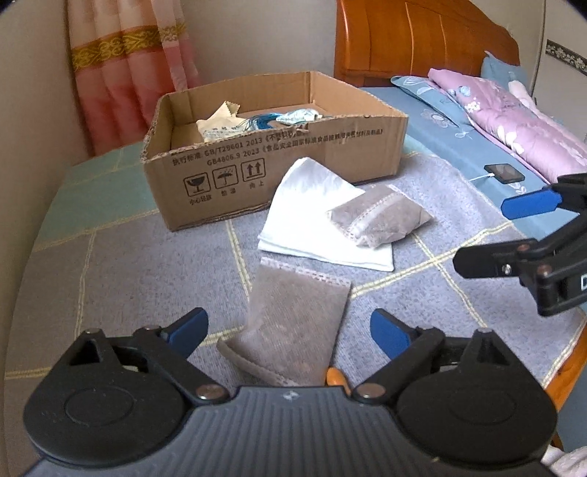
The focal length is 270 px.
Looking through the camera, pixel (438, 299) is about 18.2 cm away.
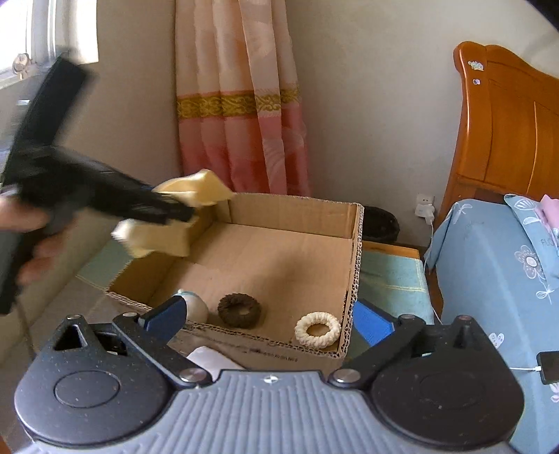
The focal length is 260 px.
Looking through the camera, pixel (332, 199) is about 110.5 cm away.
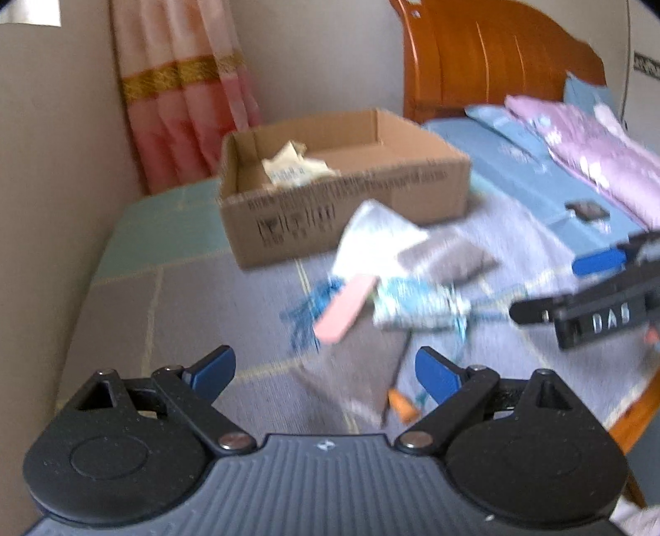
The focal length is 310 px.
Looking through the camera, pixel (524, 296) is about 23.7 cm away.
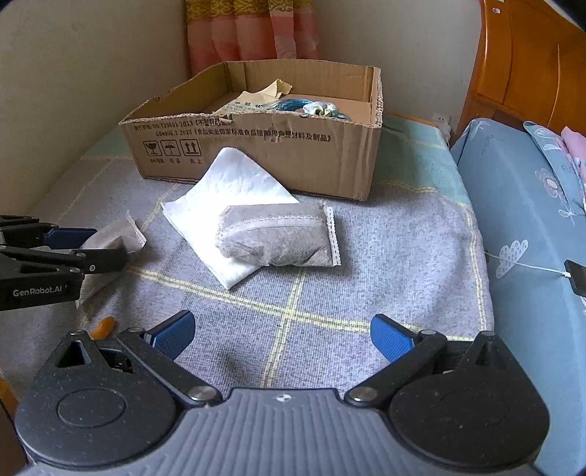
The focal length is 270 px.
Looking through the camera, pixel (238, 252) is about 18.5 cm away.
